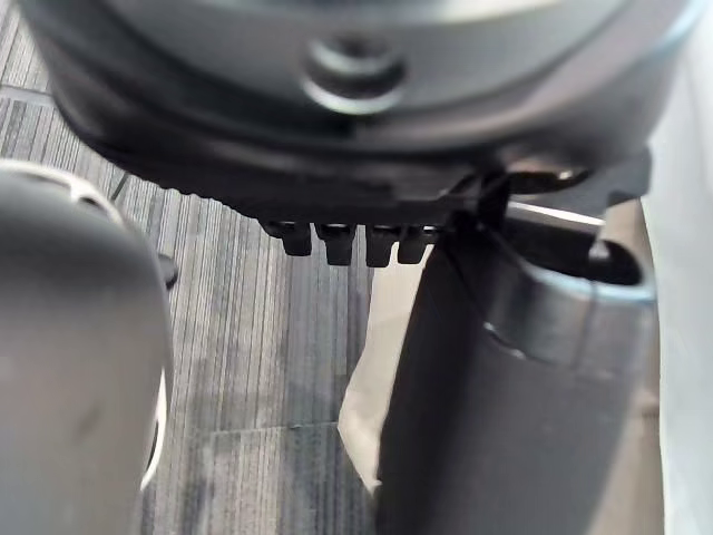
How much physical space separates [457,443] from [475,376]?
0.011m

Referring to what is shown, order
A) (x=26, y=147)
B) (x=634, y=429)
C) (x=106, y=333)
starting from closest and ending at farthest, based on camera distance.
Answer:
(x=106, y=333)
(x=634, y=429)
(x=26, y=147)

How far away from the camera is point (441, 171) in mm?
53

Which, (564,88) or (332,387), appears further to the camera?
(332,387)

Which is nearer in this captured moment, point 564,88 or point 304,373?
point 564,88

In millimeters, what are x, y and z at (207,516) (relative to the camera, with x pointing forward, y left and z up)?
(506, 249, -352)

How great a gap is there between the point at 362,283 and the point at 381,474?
55.8 cm

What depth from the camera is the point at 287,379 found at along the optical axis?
0.564m

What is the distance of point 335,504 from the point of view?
0.572m

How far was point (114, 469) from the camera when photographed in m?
0.066

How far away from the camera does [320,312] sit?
595mm

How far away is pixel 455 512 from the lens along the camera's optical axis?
51 millimetres

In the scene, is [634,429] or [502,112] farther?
[634,429]

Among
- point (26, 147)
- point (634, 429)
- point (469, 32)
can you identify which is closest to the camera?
point (469, 32)

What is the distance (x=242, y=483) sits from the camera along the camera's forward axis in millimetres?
526

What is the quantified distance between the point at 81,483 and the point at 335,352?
54.9 centimetres

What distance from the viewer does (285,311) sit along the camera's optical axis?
575mm

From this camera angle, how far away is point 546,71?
0.041 meters

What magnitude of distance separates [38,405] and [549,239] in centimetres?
10.3

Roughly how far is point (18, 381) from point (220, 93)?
0.067 meters

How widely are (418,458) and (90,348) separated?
67mm

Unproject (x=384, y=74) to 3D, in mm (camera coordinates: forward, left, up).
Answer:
(44, -2, 28)

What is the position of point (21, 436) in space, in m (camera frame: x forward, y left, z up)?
(0.061, 0.066, -0.028)
